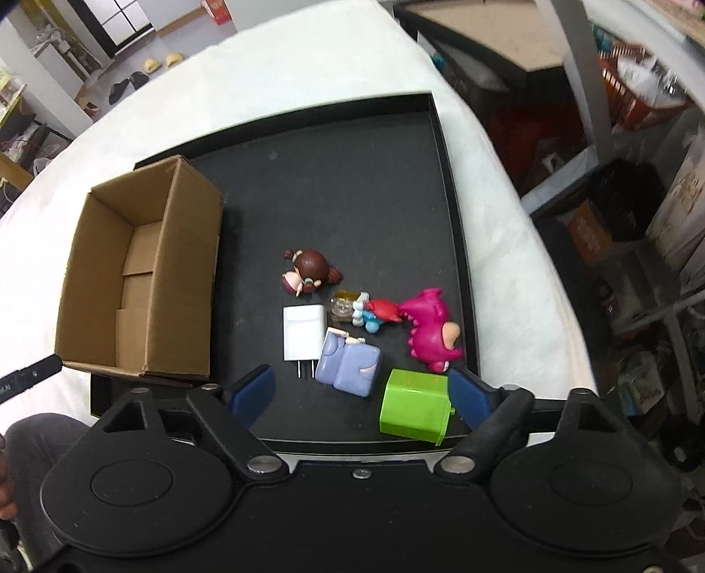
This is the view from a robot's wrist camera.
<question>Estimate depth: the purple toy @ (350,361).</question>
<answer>approx. 23.9 centimetres</answer>
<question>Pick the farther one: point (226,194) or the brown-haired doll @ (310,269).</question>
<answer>point (226,194)</answer>
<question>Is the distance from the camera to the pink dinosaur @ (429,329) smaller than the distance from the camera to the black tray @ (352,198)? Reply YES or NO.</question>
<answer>YES</answer>
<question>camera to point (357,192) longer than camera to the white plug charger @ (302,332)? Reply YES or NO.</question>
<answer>YES</answer>
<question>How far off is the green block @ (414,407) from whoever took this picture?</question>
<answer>approx. 21.7 centimetres</answer>
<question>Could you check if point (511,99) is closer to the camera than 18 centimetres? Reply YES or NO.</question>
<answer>NO</answer>
